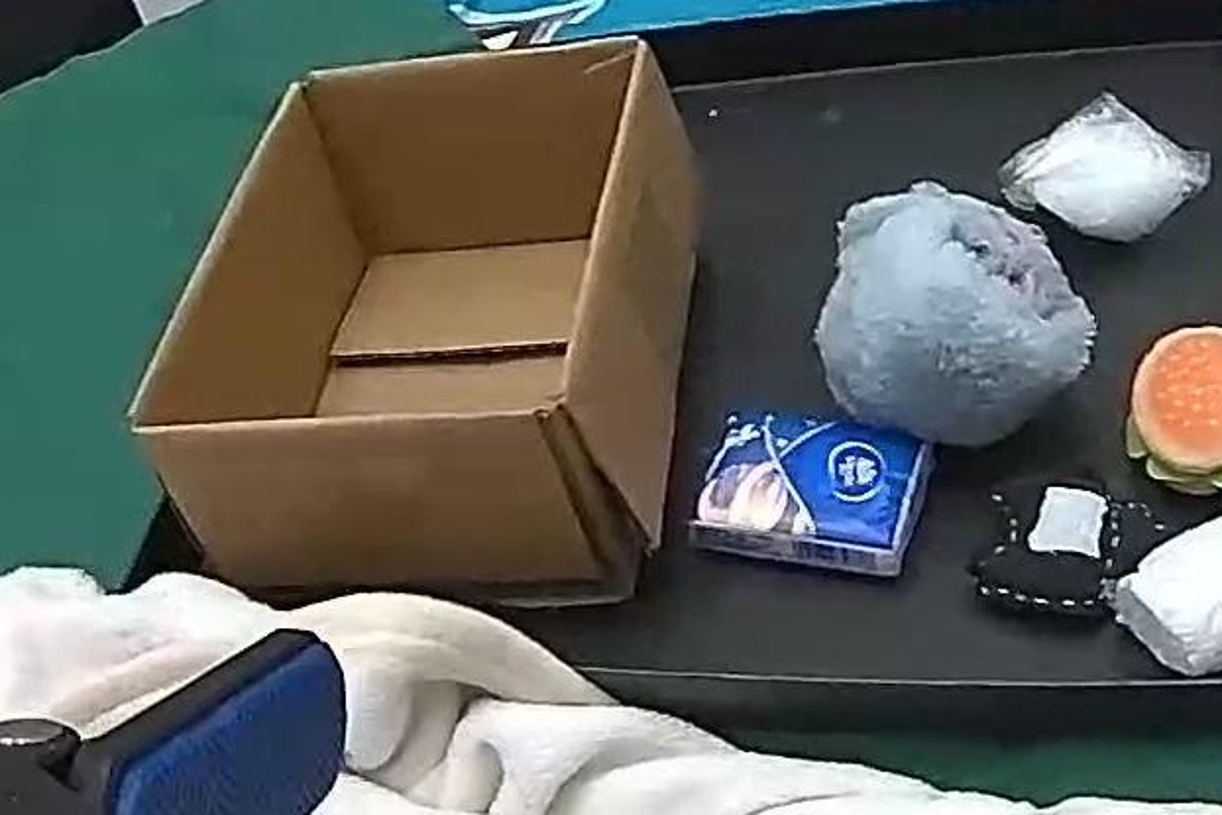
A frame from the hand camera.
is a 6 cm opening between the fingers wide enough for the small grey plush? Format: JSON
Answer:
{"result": false}
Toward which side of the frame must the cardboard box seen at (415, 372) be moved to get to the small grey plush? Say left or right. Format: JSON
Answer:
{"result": "right"}
